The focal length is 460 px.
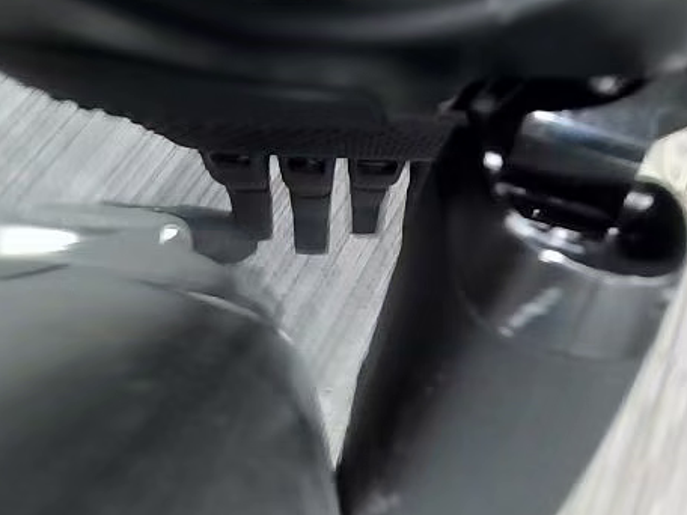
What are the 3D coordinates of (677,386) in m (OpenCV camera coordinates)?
(0.731, 0.282, 0.985)

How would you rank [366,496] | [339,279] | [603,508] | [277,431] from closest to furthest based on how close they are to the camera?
1. [366,496]
2. [277,431]
3. [339,279]
4. [603,508]

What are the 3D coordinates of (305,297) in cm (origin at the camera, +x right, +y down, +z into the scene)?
(-5.3, 5.5, 64.1)

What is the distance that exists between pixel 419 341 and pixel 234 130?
1.87 inches

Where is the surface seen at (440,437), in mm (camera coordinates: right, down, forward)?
(17, 32, 81)

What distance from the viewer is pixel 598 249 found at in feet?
0.200

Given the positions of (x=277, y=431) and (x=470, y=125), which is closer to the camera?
(x=470, y=125)

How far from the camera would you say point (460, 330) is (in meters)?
0.069

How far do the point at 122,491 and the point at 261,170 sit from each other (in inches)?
3.41

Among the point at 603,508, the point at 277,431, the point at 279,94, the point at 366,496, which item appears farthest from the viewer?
the point at 603,508

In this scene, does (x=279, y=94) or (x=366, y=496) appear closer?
(x=279, y=94)

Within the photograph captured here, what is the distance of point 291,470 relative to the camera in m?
0.141

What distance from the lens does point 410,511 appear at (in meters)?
0.096

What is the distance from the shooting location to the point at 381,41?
50mm

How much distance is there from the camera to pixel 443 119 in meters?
0.067

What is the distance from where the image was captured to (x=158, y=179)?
0.575 meters

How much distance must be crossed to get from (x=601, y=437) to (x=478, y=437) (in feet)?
0.067

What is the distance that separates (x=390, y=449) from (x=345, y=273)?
1.895 ft

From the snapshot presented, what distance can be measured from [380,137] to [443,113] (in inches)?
0.60

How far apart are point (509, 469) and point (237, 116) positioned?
2.96 inches

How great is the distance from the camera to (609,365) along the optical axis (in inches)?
2.56

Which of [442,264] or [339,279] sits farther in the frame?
[339,279]

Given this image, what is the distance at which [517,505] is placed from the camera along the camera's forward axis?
0.088 meters
